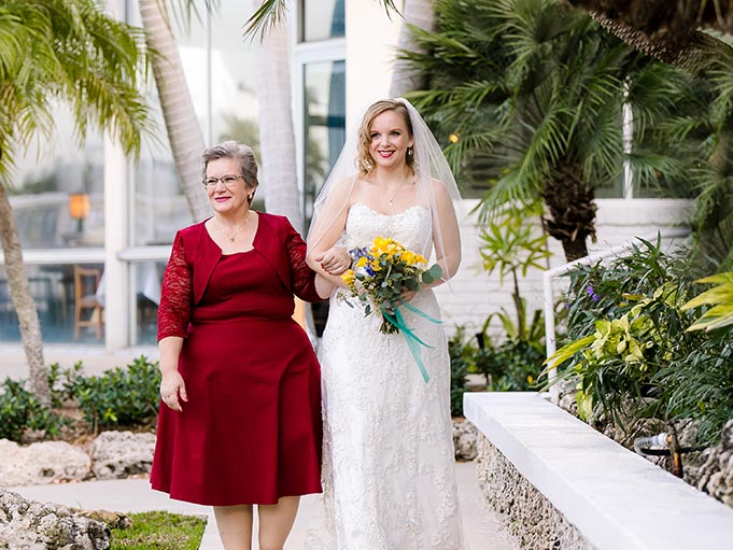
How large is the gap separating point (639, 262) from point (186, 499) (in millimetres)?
2865

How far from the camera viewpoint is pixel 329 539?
526cm

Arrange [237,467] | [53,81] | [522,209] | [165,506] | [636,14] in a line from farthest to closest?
[522,209] > [53,81] > [165,506] > [237,467] > [636,14]

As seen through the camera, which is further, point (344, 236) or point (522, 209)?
point (522, 209)

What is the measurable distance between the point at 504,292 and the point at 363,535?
6854 millimetres

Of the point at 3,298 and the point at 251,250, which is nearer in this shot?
the point at 251,250

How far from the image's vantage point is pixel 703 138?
31.9ft

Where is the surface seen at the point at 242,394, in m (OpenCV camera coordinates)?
(-0.52, 0.51, 5.05)

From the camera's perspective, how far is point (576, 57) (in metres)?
9.12

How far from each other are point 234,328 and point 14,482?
147 inches

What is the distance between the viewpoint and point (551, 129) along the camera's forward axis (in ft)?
29.1

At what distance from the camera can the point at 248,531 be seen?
5131 mm

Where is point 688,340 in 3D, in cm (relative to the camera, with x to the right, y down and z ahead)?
(144, 29, 546)

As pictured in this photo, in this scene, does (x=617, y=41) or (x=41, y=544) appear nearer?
(x=41, y=544)

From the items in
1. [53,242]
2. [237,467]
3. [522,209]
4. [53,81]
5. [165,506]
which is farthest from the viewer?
[53,242]

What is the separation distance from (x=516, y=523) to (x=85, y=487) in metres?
3.33

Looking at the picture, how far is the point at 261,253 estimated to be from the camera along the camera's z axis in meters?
5.10

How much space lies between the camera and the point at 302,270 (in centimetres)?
524

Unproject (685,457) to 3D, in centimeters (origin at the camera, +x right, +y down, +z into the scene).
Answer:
(121, 70, 463)

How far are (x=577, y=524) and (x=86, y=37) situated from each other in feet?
21.4

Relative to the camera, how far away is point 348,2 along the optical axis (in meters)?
11.9

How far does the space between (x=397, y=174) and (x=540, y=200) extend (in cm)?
448

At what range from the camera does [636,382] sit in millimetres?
5528
